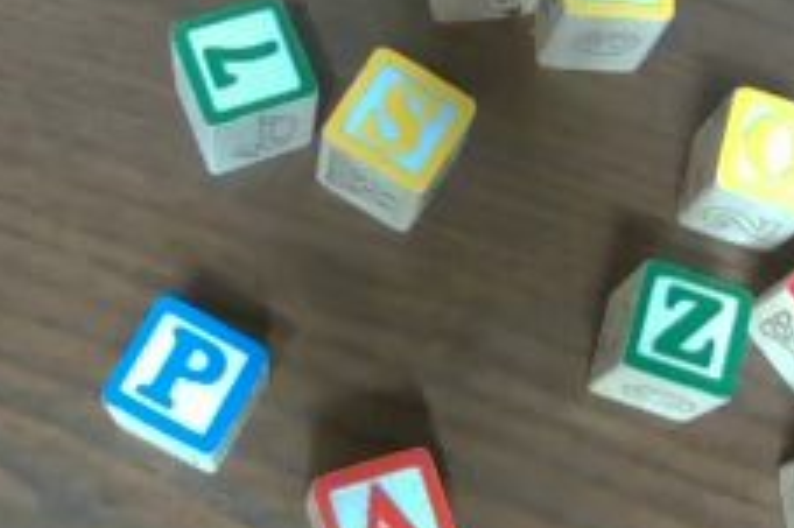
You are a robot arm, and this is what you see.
To guide a person at the camera from the yellow cube at [760, 169] to the block at [403, 117], do I say go right or left?
A. left B. right

A.

If you stood in front of the camera, facing it, which way, left or right, would you turn your head to look straight at the yellow cube at [760, 169]?
A. right B. left

B.

